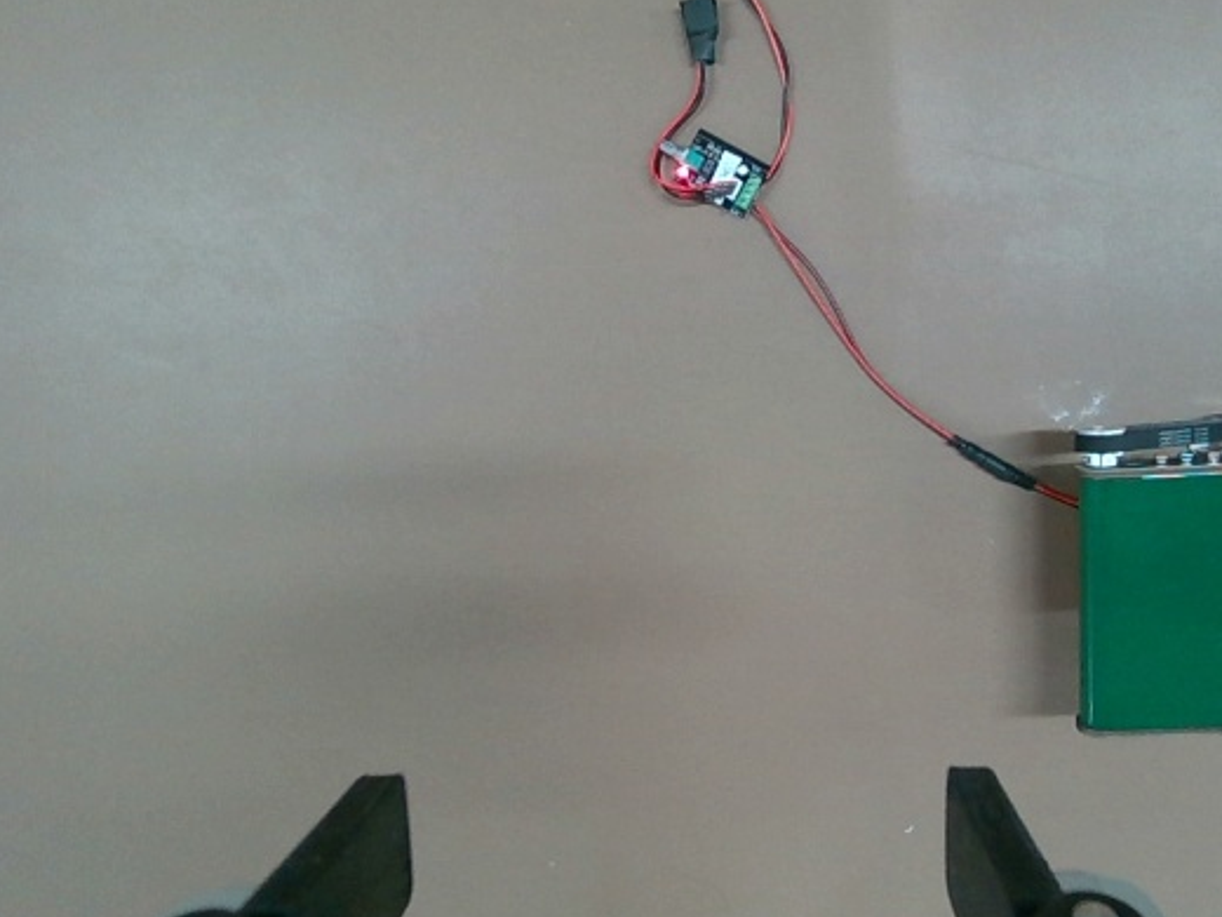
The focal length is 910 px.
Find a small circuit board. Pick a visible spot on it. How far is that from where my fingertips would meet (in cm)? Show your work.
Where the fingertips would meet: at (683, 792), depth: about 16.4 cm
Small circuit board: at (715, 161), depth: about 54.4 cm
Ahead = object depth - fingertip depth = 54.4 - 16.4 = 38.0 cm
Right of the fingertips: about -0.5 cm
Down from the fingertips: about -23.4 cm
Straight-line distance = sqrt(ahead^2 + right^2 + down^2) = sqrt(38.0^2 + (-0.5)^2 + (-23.4)^2) = 44.6 cm
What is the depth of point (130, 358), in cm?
59.3
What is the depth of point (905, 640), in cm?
59.5
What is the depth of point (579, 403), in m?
0.582
